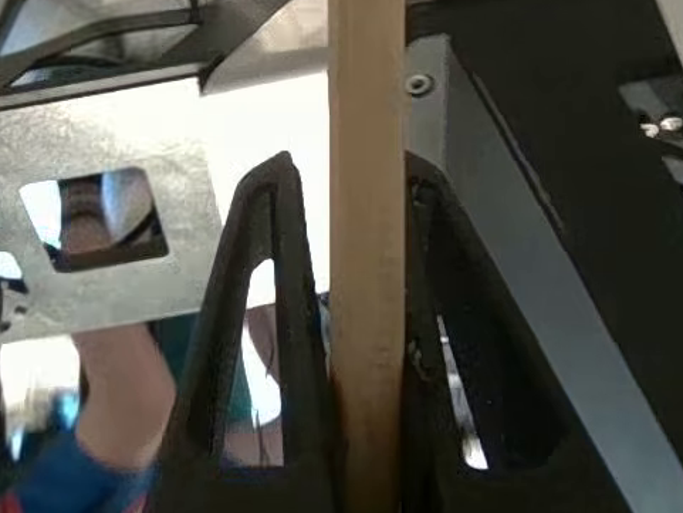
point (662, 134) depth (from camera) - 31.9 cm
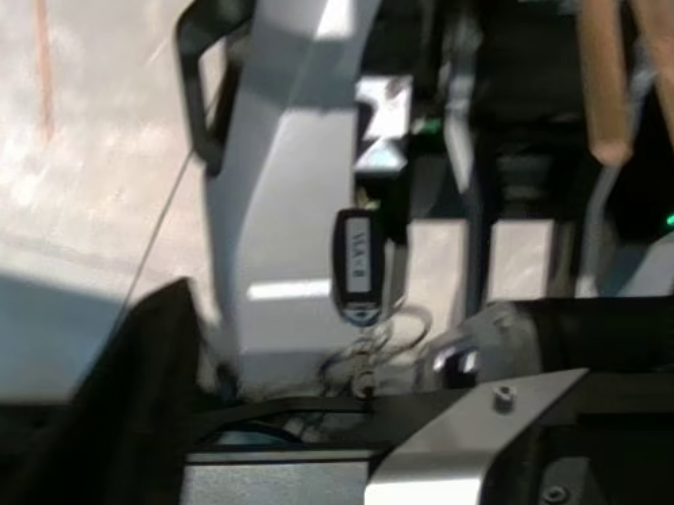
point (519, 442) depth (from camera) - 38.6 cm
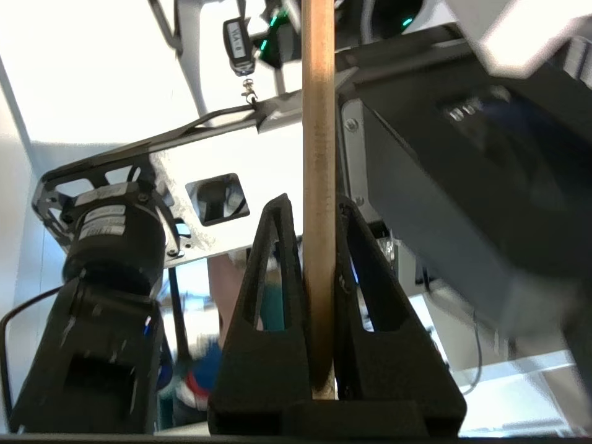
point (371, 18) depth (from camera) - 71.1 cm
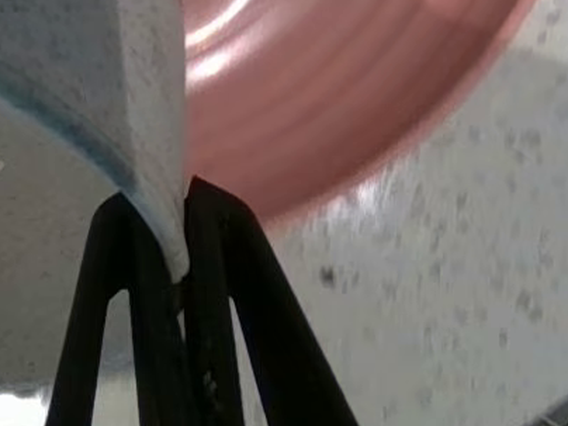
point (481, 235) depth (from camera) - 22.4 cm
